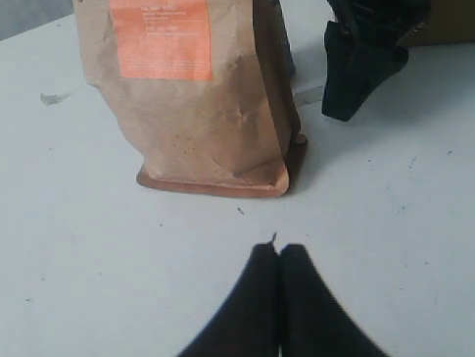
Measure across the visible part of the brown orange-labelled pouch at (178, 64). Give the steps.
Real size: about 10.7 cm
Edges: (97, 87), (279, 37)
Size in the image = sqrt((279 - 97)^2 + (87 - 37)^2) = 189 px
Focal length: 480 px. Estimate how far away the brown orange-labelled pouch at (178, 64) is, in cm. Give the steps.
Distance = focal length * real size / size in the image = 480 * 10.7 / 189 = 27.2 cm
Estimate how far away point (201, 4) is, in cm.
23.8
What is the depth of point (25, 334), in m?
0.278
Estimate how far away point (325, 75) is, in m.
0.436
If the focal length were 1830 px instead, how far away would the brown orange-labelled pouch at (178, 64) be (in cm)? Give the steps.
Distance = focal length * real size / size in the image = 1830 * 10.7 / 189 = 103.6 cm
